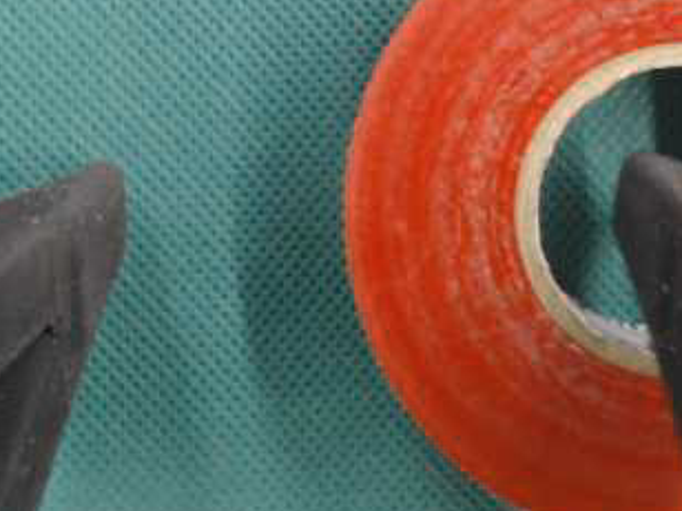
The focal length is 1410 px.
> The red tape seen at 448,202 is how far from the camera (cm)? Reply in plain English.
15.2 centimetres from the camera.
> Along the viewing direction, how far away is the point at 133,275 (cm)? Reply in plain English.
I'd say 17.1 centimetres.
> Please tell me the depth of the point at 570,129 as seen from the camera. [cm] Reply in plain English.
About 17.0 centimetres from the camera.
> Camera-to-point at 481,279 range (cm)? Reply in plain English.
The camera is 15.3 centimetres from the point at 481,279.
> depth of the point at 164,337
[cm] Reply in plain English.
The depth is 17.2 centimetres.
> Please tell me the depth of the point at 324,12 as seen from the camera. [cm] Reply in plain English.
Somewhere near 16.7 centimetres.
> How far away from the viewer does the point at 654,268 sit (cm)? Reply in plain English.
Around 15.5 centimetres.
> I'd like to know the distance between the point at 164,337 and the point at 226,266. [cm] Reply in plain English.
approx 1.1 centimetres
